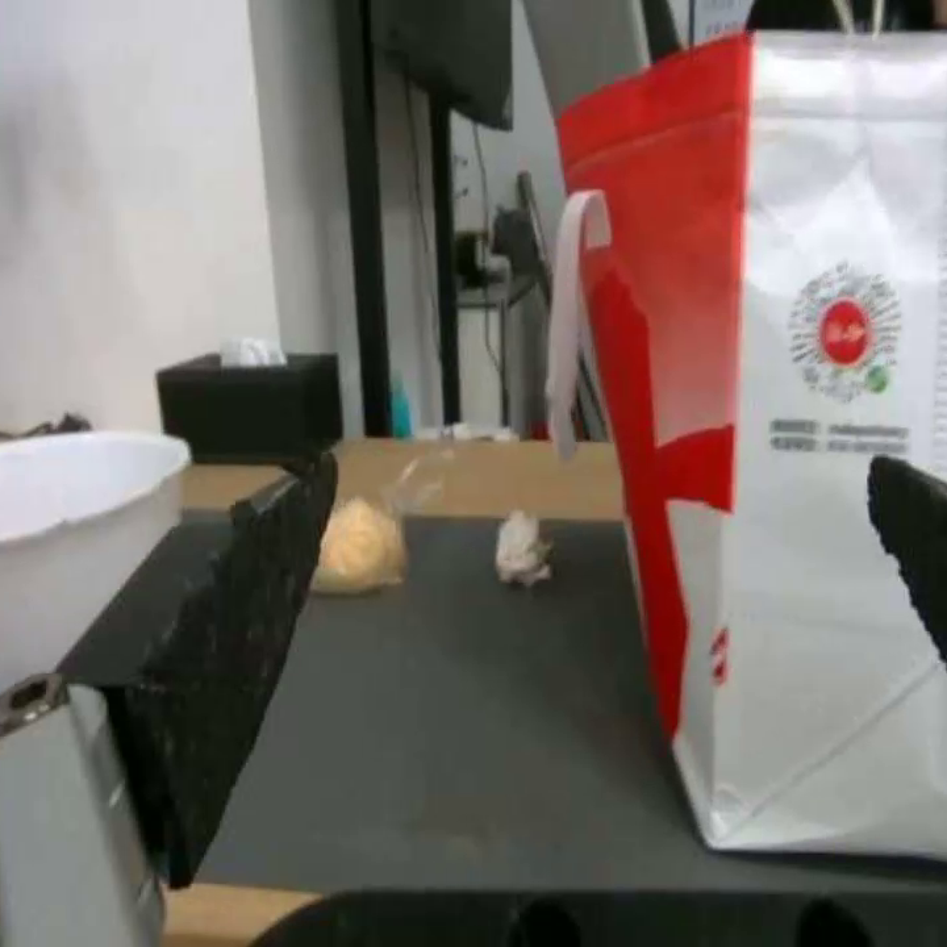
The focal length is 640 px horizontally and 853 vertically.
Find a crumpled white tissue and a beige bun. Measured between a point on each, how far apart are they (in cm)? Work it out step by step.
Crumpled white tissue: pixel (524, 549), depth ≈ 53.9 cm
Beige bun: pixel (357, 545), depth ≈ 53.2 cm
Gap in the image plane ≈ 13.9 cm
Depth gap = 53.9 - 53.2 = 0.7 cm
Total distance = sqrt(gap in the image plane^2 + depth gap^2) = sqrt(13.9^2 + 0.7^2) = 13.9 cm
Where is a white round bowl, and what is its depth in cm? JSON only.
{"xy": [33, 551], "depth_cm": 39.8}
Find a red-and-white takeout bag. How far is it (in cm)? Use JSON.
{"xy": [893, 436], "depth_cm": 27.3}
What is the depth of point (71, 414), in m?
0.947
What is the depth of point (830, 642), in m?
0.289
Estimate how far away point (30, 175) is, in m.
0.908
